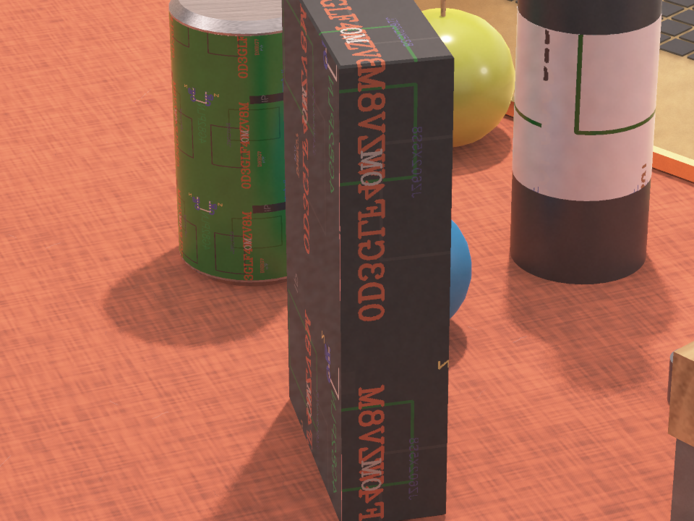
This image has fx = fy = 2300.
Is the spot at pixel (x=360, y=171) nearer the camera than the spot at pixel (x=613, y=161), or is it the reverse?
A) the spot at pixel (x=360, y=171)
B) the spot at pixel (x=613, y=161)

A) the spot at pixel (x=360, y=171)

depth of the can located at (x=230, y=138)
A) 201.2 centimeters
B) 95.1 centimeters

B) 95.1 centimeters

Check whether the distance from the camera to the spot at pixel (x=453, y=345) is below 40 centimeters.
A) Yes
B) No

B) No

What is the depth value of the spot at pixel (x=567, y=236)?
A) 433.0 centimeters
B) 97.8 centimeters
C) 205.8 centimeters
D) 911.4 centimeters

B) 97.8 centimeters

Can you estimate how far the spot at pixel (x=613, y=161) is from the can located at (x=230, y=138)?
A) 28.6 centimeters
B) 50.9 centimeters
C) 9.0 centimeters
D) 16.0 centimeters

D) 16.0 centimeters

